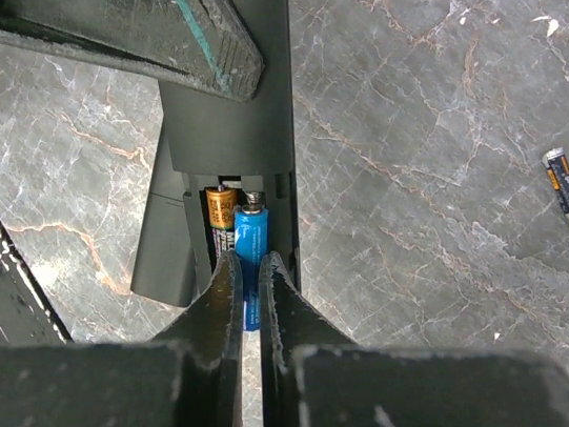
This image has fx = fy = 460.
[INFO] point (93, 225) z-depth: 282mm
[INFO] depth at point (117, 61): 114mm
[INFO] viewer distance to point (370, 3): 245mm
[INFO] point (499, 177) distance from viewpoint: 241mm
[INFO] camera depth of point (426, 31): 241mm
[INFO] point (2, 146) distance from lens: 289mm
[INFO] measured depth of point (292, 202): 146mm
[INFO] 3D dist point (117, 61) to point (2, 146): 226mm
